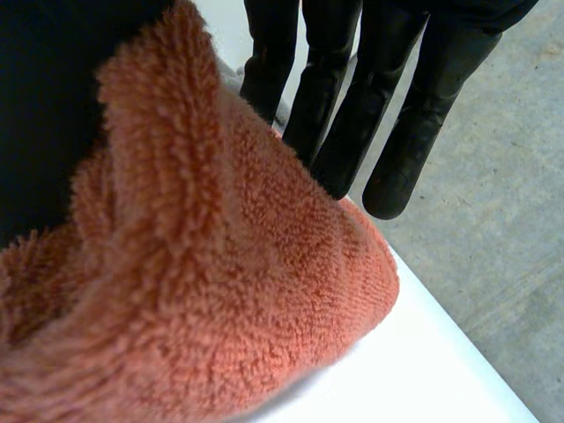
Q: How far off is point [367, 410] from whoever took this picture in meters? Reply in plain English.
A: Depth: 0.176m.
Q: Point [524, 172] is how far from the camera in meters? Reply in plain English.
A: 0.540m from the camera.
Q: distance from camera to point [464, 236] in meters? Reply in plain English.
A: Around 0.570m.
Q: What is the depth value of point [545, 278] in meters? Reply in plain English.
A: About 0.493m from the camera.
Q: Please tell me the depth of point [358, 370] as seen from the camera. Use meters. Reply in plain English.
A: Close to 0.198m.
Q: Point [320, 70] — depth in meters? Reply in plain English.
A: Maybe 0.132m.
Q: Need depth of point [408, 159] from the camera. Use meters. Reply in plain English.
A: That's 0.115m.
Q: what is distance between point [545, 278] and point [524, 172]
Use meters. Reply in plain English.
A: 0.164m or so.
